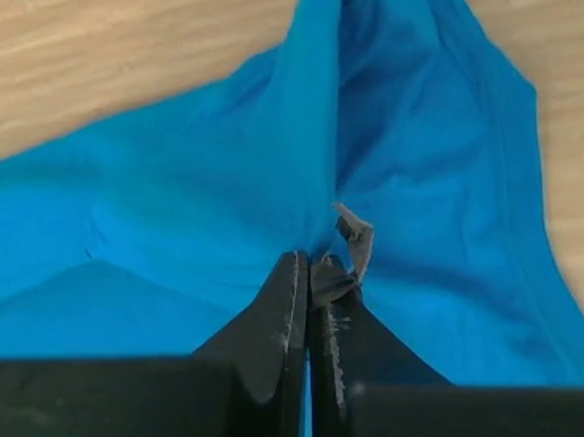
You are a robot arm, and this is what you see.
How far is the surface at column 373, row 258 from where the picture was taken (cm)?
31.5 cm
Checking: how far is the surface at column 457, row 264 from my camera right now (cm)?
30.2 cm
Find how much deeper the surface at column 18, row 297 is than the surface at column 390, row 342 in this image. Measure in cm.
31.5 cm
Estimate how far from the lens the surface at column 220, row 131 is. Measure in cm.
34.0 cm
